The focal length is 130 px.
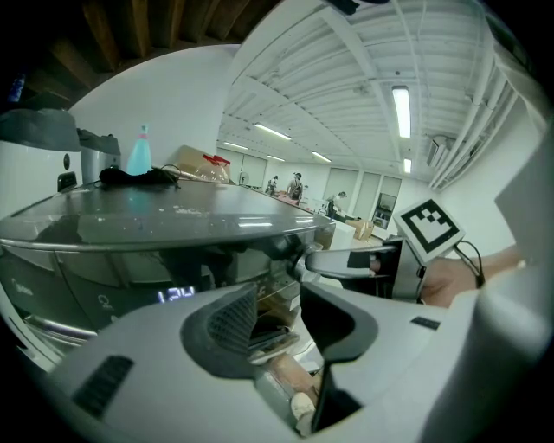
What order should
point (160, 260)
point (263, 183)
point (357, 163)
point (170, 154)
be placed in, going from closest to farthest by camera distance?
point (160, 260) → point (170, 154) → point (357, 163) → point (263, 183)

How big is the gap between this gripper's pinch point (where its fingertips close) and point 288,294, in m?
0.12

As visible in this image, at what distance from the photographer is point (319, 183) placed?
198.16 inches

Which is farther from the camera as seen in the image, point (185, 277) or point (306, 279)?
point (306, 279)

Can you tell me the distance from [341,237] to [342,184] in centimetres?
315.1

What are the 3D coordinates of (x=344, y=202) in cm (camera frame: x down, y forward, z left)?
(-71.0, 486.0, -268.7)

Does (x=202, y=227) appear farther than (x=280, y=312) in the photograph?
No

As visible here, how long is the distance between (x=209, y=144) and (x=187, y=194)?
1892 mm

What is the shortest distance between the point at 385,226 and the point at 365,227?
1521 mm

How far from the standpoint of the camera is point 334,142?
3397 mm

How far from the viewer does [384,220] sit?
4.22m

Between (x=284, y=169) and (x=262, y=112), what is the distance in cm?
271.9

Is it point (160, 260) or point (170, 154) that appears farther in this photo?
point (170, 154)

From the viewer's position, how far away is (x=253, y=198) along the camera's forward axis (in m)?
0.33

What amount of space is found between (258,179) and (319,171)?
8.427 ft

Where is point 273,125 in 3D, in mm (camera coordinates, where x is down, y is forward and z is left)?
(-2779, 3367, 137)

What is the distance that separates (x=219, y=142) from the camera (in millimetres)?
4784

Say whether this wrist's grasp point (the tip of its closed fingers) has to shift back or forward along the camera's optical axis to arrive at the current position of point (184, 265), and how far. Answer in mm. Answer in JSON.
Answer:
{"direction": "back", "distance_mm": 24}

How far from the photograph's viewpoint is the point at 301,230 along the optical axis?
0.17 m

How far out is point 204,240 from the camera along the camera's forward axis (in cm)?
9.4

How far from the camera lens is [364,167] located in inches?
173.76

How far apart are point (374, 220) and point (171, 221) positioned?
583.3 cm

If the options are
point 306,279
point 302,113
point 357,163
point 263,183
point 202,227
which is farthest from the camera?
point 263,183

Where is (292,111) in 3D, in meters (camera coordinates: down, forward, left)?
(-2.316, 2.296, -0.306)

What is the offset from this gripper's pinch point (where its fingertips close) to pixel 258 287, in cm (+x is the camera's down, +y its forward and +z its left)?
(2.9, 3.6, 3.1)

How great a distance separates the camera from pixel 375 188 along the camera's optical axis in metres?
4.30

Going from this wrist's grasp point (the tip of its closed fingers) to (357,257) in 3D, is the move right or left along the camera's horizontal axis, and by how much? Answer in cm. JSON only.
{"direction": "right", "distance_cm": 7.9}
